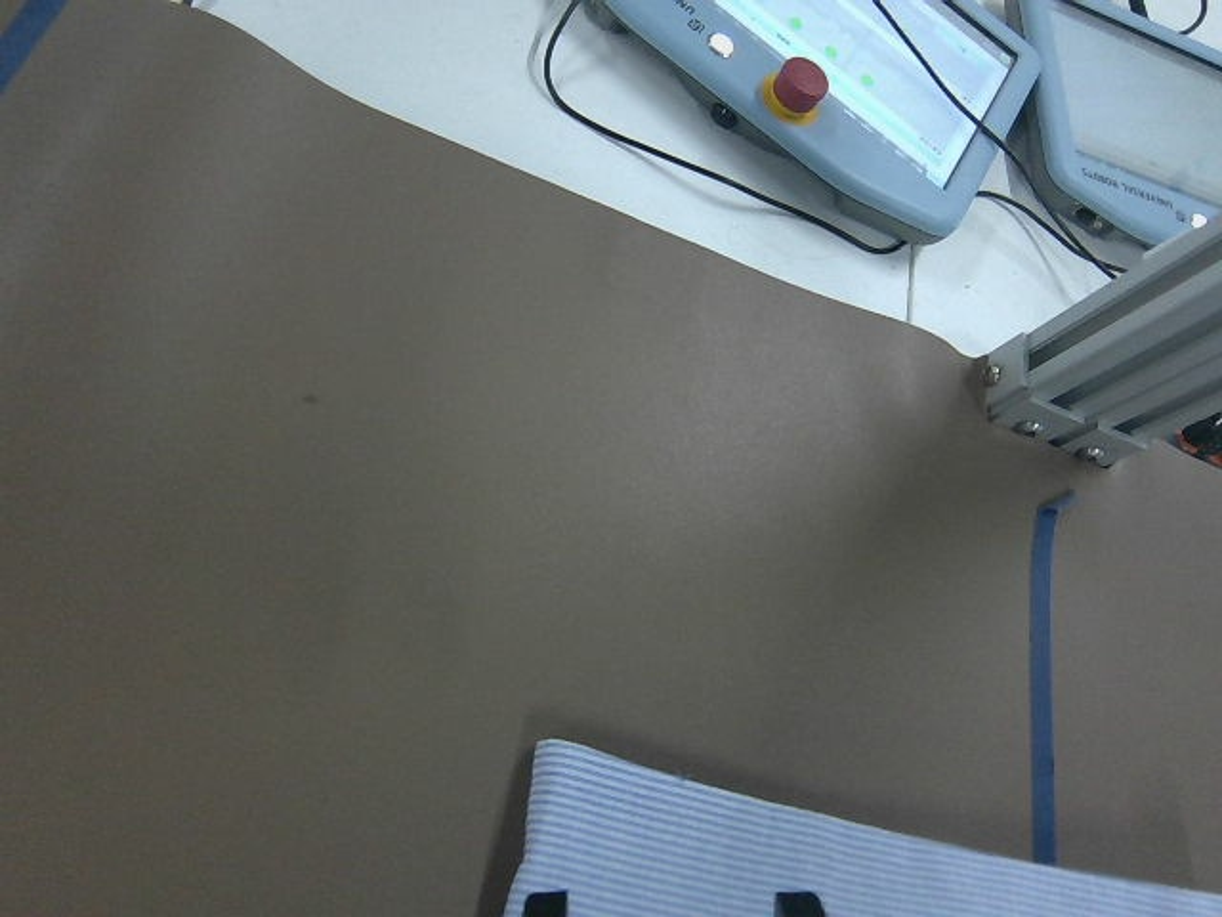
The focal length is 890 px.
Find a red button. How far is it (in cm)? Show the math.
Pixel: (799, 86)
Endpoints: (783, 103), (816, 66)
Size in pixels = √((816 − 783)² + (103 − 66)²) = 50 px
Actual size ≈ 2.7 cm
Distance = focal length × actual size ÷ size in pixels = 890 × 2.7 ÷ 50 = 48.1 cm
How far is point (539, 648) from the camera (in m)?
0.268
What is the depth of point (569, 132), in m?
0.484
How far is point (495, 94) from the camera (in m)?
0.475
